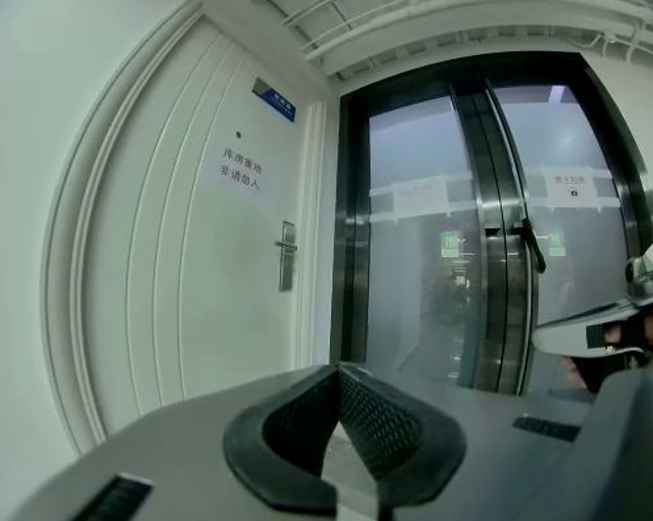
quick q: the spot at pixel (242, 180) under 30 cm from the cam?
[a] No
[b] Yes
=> a
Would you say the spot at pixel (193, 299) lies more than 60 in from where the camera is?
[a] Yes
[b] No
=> b
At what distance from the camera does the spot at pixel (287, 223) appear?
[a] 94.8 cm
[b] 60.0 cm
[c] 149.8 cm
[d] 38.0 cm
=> a
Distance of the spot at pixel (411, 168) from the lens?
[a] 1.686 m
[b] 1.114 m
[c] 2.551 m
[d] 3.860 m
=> b
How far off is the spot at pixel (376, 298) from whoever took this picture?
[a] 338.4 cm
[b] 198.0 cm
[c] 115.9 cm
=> c
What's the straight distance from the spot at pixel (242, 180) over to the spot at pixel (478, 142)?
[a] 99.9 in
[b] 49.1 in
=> b
